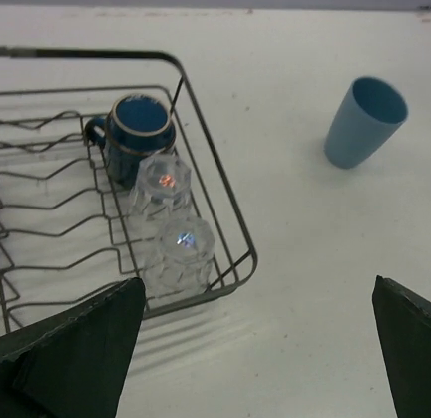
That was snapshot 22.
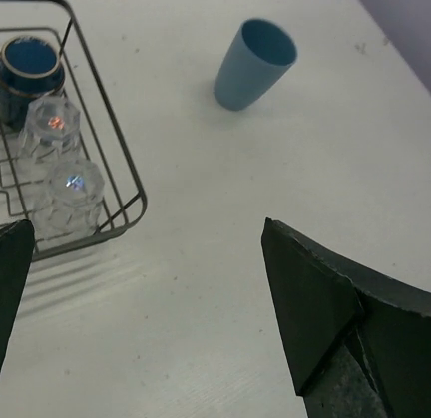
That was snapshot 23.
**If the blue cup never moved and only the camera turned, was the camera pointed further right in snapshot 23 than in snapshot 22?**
yes

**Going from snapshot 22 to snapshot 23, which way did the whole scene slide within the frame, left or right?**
left

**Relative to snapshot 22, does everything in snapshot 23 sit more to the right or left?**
left

